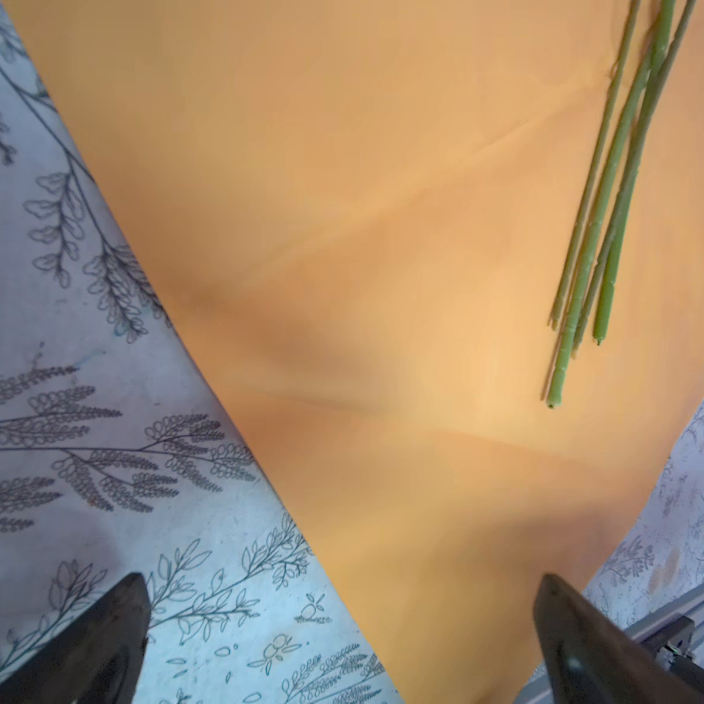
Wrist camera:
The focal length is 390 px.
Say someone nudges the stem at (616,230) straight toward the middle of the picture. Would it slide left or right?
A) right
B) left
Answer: B
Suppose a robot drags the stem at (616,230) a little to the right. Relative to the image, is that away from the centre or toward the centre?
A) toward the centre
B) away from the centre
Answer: B
